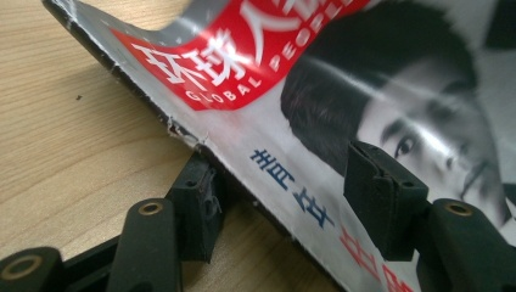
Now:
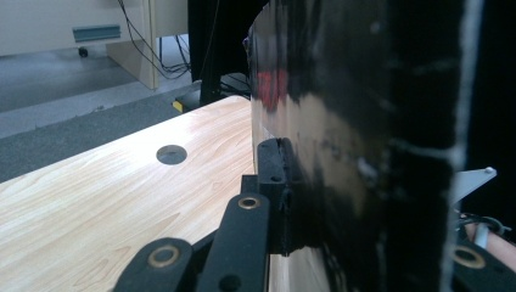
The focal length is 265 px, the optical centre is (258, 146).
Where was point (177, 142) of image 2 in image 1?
out of view
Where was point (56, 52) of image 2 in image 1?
out of view
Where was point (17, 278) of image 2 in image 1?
out of view
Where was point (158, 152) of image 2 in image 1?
out of view
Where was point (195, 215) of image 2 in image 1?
out of view
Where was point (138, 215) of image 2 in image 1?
out of view
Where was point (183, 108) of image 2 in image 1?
out of view
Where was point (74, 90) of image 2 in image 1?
out of view
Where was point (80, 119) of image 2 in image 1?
out of view
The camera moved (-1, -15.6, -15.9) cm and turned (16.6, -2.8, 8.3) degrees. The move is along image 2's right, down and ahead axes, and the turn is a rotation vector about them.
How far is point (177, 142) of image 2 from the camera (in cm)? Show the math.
Match in image 1: out of view, so can't triangulate
Depth ~ 47.0 cm
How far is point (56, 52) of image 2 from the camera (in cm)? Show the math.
Match in image 1: out of view, so can't triangulate
Depth ~ 177.3 cm
